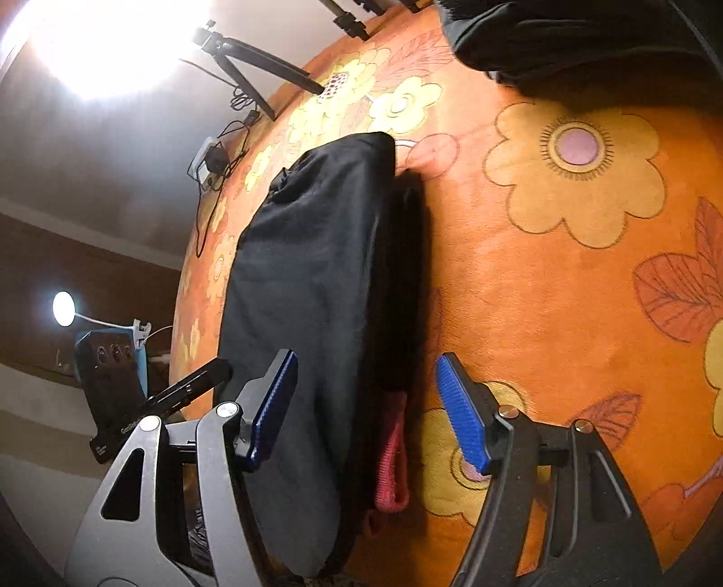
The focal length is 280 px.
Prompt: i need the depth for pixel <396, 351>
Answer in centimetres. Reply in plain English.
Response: Depth: 12.6 cm.

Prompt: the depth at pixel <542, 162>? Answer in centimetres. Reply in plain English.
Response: About 10.0 cm from the camera.

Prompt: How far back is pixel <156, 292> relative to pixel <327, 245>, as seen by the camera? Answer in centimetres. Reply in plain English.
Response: Around 137.0 cm, I think.

